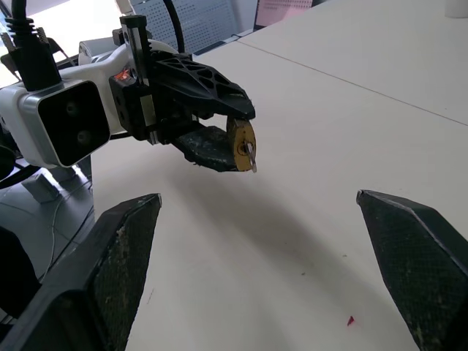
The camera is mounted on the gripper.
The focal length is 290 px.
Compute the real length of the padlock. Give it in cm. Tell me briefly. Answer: About 2.6 cm, I think.
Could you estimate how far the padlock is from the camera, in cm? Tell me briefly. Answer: Maybe 14.1 cm.
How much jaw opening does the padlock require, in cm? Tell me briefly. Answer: It's about 1.2 cm across.
